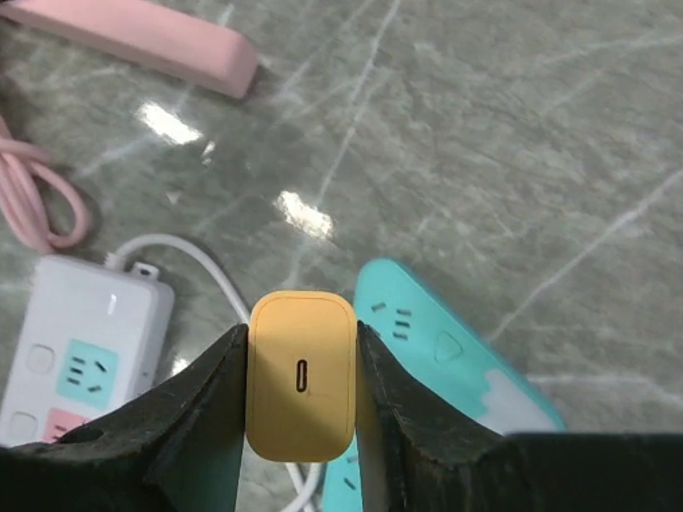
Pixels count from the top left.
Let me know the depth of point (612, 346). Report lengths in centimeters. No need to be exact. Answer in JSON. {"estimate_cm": 31}
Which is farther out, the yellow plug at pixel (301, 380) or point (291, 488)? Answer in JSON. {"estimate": "point (291, 488)"}
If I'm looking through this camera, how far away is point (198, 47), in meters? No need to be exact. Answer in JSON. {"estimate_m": 0.30}
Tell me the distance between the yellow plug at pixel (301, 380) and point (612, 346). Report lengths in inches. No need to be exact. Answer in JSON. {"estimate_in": 10}
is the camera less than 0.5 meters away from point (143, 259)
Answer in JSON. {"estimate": true}
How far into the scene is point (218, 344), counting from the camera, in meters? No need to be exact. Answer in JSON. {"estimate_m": 0.13}
